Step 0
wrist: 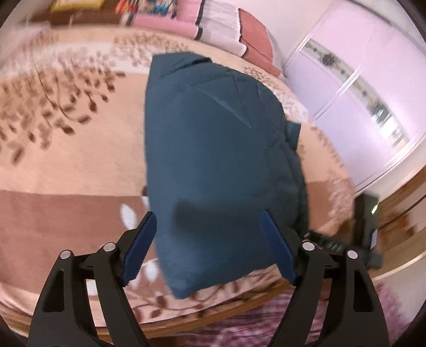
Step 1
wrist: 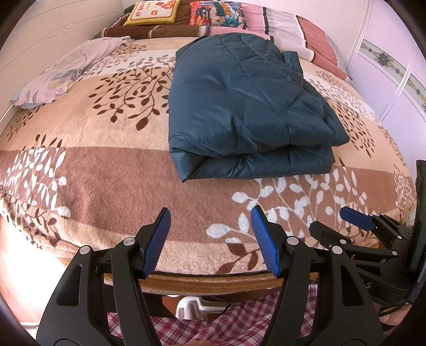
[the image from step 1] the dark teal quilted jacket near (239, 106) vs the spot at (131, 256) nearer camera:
The spot at (131, 256).
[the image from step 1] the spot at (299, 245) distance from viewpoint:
6.6 centimetres.
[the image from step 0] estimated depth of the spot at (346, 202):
56.0 centimetres.
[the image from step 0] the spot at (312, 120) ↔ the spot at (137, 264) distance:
111.3 centimetres.
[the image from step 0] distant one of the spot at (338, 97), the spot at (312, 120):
The spot at (338, 97).
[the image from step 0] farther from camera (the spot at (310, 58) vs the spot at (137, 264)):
The spot at (310, 58).
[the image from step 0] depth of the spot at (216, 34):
75.3 centimetres.
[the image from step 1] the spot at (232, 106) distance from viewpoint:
16.3 centimetres.
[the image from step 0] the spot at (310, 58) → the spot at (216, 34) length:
138.3 centimetres.
